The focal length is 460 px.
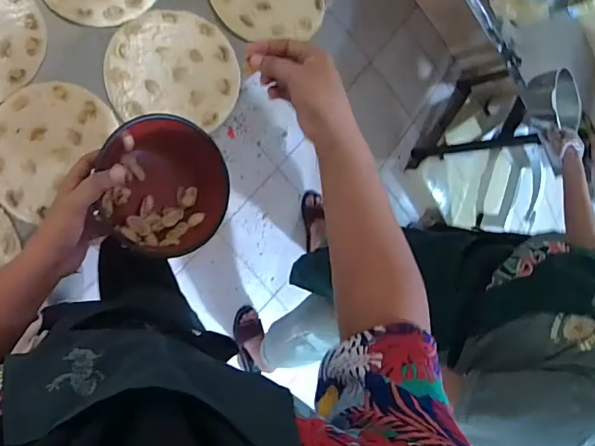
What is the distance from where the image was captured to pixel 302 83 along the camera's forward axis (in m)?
0.43

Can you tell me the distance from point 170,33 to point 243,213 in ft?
2.86

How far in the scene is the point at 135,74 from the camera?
60.6 cm

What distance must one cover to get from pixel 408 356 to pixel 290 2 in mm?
576

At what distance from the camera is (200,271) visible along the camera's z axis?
1403mm

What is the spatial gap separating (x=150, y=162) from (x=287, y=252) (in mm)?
1096

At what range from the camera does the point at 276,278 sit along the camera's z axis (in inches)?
61.16

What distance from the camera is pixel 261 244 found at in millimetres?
1510

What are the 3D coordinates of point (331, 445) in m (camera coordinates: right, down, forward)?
(0.029, 0.132, 0.256)

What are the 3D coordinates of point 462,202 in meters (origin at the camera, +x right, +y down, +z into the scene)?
(0.706, -0.072, 1.862)

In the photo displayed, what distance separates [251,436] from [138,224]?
11.67 inches

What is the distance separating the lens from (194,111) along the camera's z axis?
63.9cm

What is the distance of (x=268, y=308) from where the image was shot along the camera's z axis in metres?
1.54

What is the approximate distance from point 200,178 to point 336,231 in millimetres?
164

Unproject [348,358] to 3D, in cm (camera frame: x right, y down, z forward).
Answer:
(5.1, 11.9, 39.9)

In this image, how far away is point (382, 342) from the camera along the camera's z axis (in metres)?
0.40

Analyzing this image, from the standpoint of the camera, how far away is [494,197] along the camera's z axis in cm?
187.9
